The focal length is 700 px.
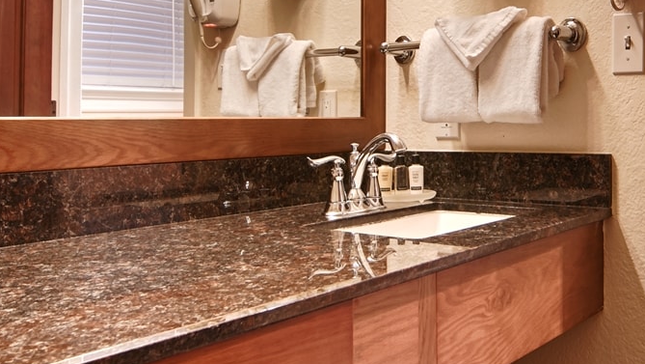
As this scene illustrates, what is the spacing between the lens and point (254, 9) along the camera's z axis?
5.04 ft

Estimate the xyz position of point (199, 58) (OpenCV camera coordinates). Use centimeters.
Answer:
(-25, -25, 142)

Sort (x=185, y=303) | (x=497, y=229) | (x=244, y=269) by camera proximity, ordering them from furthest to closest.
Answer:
(x=497, y=229)
(x=244, y=269)
(x=185, y=303)

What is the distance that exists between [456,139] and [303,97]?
39 cm

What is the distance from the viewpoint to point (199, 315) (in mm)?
707

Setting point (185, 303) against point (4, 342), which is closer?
point (4, 342)

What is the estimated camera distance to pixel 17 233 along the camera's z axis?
1138 mm

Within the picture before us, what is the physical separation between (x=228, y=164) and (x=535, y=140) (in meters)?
0.68

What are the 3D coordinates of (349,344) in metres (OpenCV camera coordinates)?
(0.04, 0.19, 0.87)

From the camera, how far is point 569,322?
1335 millimetres

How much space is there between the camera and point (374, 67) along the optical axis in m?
1.77

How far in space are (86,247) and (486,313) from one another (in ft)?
2.07

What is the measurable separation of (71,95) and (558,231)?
888 millimetres

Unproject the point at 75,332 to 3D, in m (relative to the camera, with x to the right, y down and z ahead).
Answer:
(-0.22, 0.13, 0.66)

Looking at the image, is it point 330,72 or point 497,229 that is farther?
point 330,72

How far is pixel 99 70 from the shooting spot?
1256 mm

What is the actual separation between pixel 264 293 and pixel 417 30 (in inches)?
43.1

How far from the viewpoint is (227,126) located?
1451 mm

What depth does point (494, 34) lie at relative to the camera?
1.43m

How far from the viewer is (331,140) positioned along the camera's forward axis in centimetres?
168

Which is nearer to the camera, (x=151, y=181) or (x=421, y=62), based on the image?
(x=151, y=181)

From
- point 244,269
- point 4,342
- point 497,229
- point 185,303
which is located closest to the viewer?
point 4,342

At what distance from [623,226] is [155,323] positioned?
106cm
